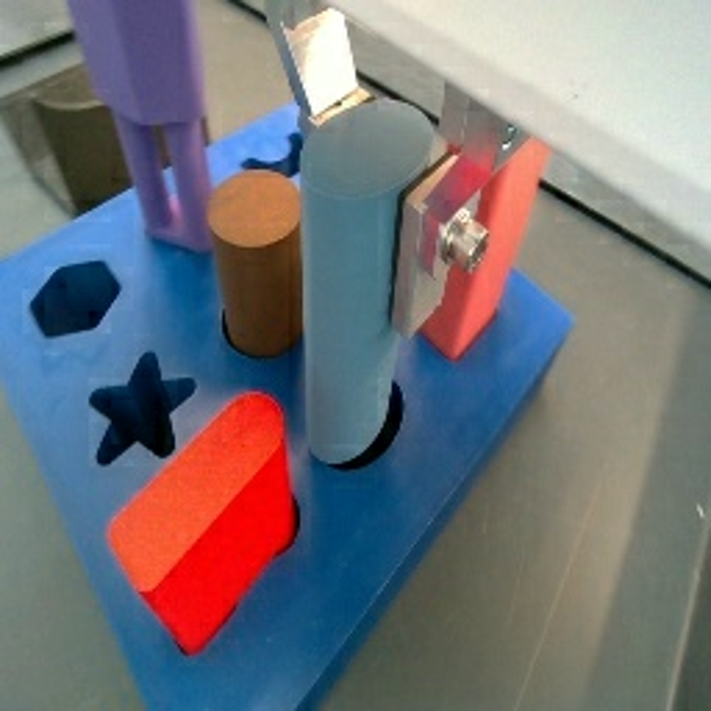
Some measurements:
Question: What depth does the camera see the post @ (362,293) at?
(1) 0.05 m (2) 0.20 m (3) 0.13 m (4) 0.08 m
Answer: 3

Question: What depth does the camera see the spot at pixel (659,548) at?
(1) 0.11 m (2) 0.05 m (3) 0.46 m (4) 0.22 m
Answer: 4

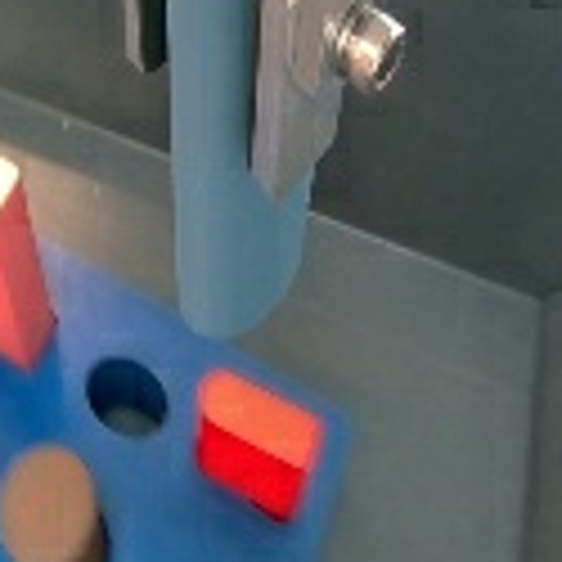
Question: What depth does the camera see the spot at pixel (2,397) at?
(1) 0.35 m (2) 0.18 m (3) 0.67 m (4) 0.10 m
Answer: 1

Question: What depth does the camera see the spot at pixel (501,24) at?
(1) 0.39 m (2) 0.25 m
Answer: 1

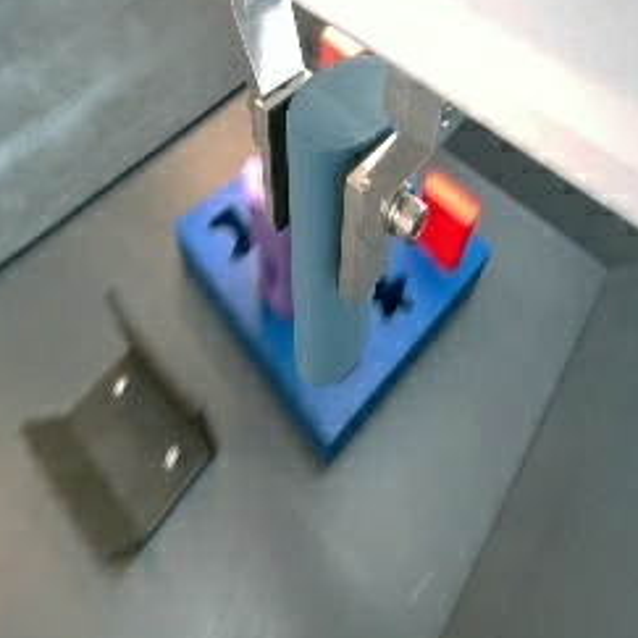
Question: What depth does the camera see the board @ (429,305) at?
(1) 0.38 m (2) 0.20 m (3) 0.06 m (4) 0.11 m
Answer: 1

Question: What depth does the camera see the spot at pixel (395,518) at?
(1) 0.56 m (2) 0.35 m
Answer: 2

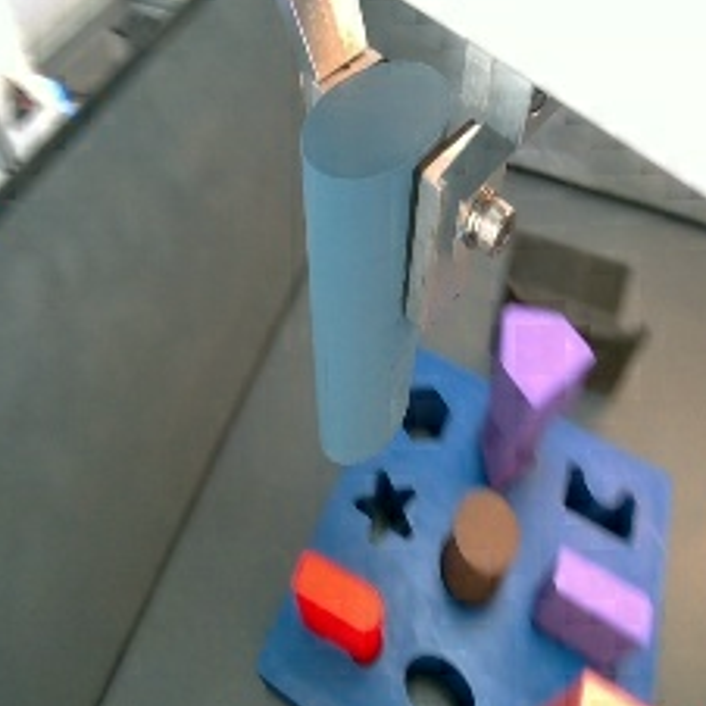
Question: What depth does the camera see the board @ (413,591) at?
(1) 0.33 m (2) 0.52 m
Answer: 1

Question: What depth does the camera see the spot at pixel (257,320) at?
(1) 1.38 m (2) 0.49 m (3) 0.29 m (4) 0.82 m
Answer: 2

